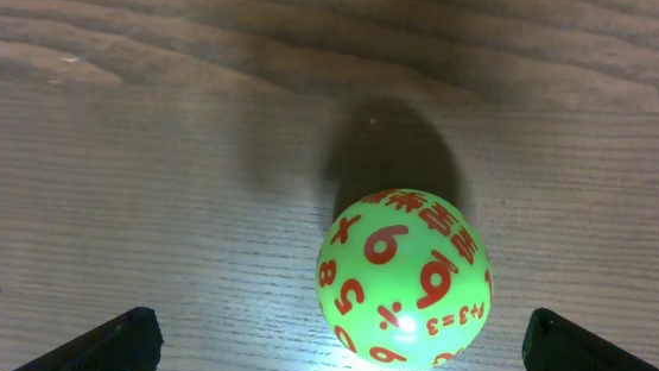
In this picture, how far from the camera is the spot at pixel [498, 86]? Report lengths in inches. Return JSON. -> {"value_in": 6.7}
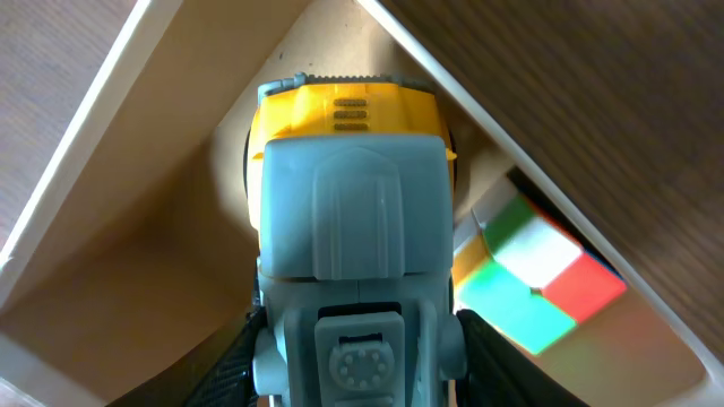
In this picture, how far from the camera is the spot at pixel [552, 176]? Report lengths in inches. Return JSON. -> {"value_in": 7.2}
